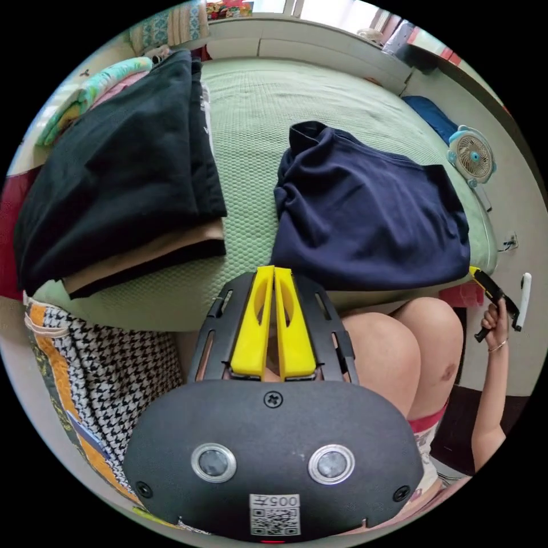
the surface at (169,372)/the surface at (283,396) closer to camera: surface at (283,396)
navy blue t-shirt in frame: yes
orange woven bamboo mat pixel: not visible
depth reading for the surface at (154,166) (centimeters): 11.1
